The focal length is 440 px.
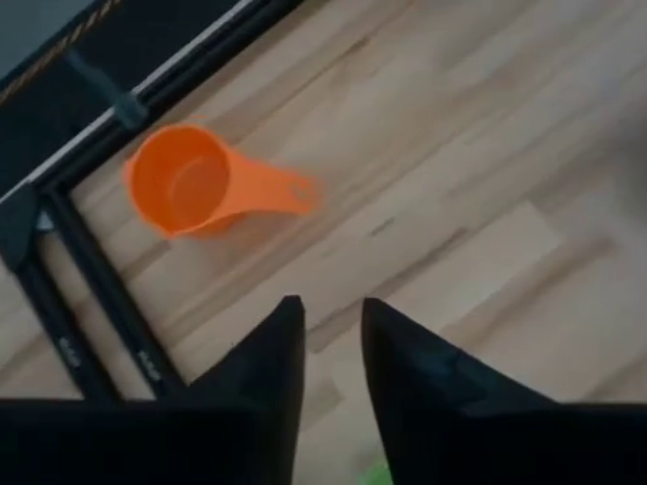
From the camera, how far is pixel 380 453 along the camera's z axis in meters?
0.33

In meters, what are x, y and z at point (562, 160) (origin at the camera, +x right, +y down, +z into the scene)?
(0.182, -0.062, 0.341)

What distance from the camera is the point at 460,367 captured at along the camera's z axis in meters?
0.07

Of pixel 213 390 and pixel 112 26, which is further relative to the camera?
pixel 112 26

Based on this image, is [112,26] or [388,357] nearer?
[388,357]

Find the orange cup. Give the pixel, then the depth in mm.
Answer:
(204, 181), 370 mm

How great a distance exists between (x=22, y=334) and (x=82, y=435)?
1.421 ft

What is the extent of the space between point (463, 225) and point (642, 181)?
13.2 cm

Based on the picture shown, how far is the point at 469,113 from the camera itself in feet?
1.16

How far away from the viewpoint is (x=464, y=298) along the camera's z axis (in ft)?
1.11

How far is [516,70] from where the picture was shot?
354 mm

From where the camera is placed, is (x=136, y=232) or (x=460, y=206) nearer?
(x=460, y=206)

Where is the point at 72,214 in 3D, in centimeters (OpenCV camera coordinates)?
(-22.5, -2.5, 37.6)

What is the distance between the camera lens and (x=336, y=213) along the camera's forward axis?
35.8 centimetres

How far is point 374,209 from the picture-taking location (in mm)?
355

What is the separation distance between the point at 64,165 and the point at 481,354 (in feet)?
1.27

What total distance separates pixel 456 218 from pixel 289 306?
0.27 metres

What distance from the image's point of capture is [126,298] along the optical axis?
0.36 meters
